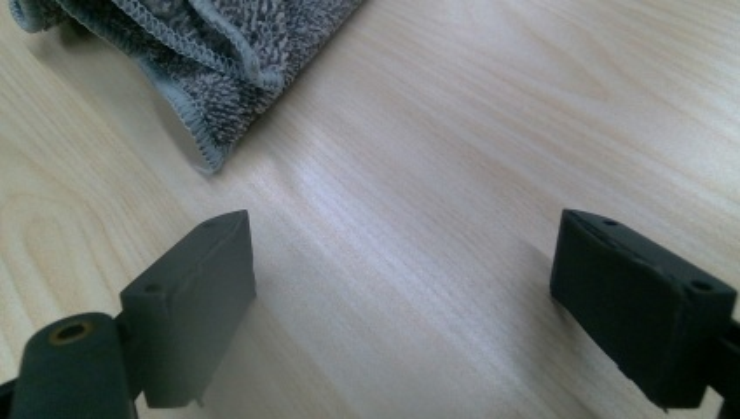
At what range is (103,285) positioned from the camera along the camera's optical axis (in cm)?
10.3

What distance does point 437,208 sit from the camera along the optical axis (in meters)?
0.115

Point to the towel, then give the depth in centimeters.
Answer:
(192, 53), 11.3 centimeters

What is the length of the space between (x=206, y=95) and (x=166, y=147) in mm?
28

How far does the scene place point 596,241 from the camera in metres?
0.076

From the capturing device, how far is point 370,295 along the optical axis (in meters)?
0.102

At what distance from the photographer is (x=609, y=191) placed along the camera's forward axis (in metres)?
0.117

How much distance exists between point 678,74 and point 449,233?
11.4 cm

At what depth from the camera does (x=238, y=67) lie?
0.377 feet

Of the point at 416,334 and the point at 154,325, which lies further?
the point at 416,334

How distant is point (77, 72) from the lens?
143 mm

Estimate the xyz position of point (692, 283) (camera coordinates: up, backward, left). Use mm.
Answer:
(-12, -61, -52)

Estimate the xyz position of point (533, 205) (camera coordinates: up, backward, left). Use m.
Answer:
(0.002, -0.115, -0.050)

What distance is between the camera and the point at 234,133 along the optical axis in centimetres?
11.7

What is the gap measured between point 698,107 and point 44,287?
21.6cm

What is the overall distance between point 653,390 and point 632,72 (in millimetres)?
124

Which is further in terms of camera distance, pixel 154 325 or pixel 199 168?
pixel 199 168

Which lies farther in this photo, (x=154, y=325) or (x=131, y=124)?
(x=131, y=124)
